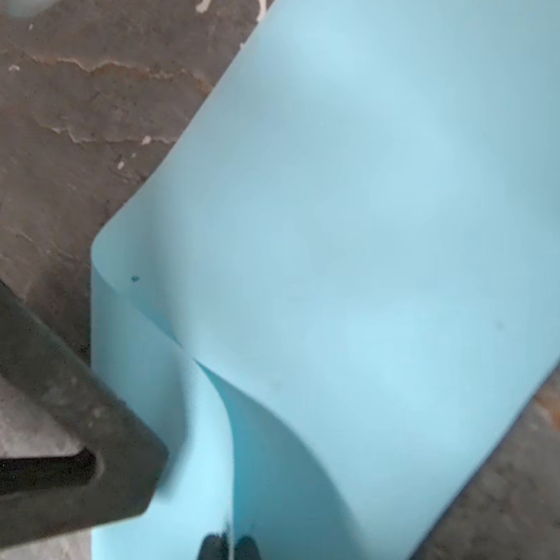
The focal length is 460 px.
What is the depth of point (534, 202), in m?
0.091
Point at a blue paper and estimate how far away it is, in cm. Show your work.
Position in the image: (447, 144)
Edge pixels: (166, 160), (513, 420)
Span in the image = √((513 − 166)² + (420 − 160)²) = 434 px
Physical span ≈ 9.7 cm
Depth = focal length × physical span / span in the image = 460 × 9.7 / 434 = 10.3 cm
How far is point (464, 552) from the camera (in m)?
0.085
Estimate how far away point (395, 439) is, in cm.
9.2
